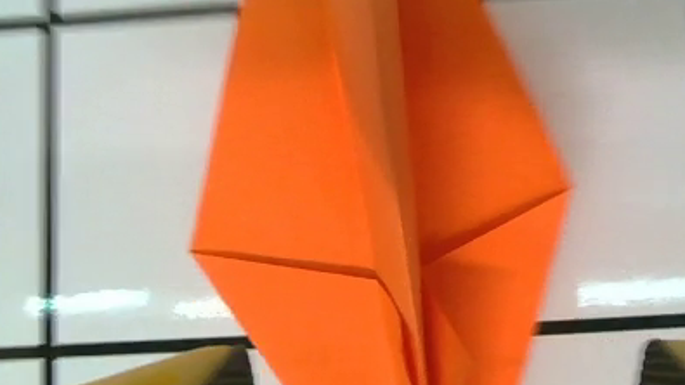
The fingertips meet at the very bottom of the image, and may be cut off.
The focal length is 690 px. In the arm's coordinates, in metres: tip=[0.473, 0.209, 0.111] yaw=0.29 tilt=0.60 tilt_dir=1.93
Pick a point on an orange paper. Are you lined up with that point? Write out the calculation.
Orange paper: at (384, 202)
Going straight down, the gripper lands at: (460, 303)
Gap right in the image: about -0.019 m
Gap up in the image: about 0.028 m
Image right, in the arm's axes = (cos(yaw), sin(yaw)) = (cos(0.29), sin(0.29)) = (0.958, 0.286)
Image up, in the arm's axes = (-sin(yaw), cos(yaw)) = (-0.286, 0.958)
Move = gap right * image right + gap up * image up = -0.019 * (0.958, 0.286) + 0.028 * (-0.286, 0.958) = (-0.026, 0.021) m
Goal = tip + move = (0.473, 0.209) + (-0.026, 0.021) = (0.447, 0.230) m
Distance to move = sqrt((-0.026)^2 + 0.021^2) = 0.033 m
Lined up (within 0.02 m)? 0.033 >= 0.02, so no
